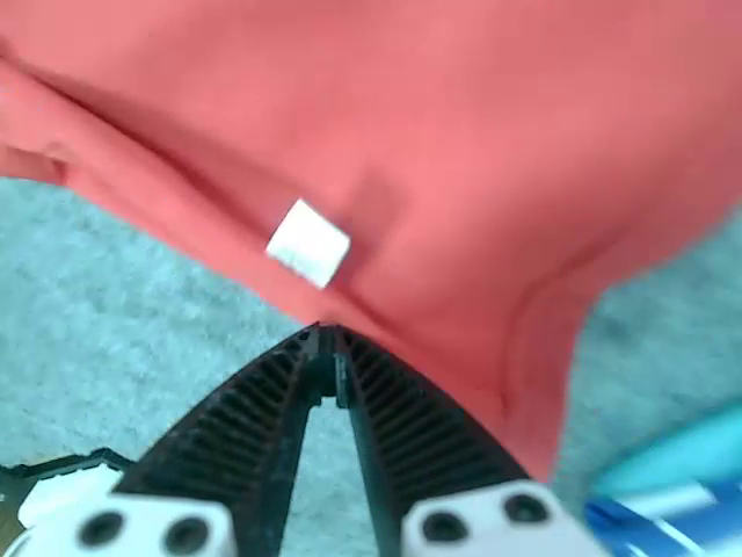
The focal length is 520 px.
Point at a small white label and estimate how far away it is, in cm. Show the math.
Location: (307, 243)
Edge pixels: (280, 224), (340, 264)
Size in pixels = sqrt((340 - 280)^2 + (264 - 224)^2) = 72 px
Real size ≈ 1.9 cm
Distance from the camera = focal length * real size / size in pixels = 520 * 1.9 / 72 = 13.7 cm
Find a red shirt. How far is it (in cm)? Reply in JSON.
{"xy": [464, 150], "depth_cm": 12.2}
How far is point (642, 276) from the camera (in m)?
0.135
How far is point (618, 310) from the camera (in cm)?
14.2
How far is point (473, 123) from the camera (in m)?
0.118
